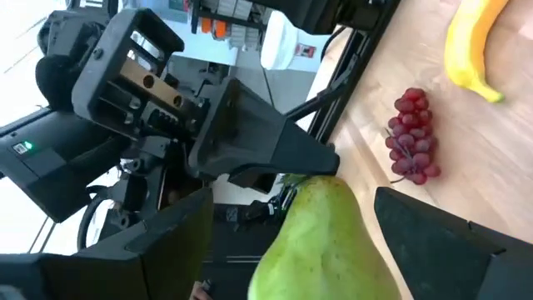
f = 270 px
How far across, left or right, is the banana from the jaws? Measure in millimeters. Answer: My estimate is 203 mm to the right.
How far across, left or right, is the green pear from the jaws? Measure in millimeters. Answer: My estimate is 14 mm to the right.
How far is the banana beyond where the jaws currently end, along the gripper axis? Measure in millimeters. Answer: 219 mm or so.
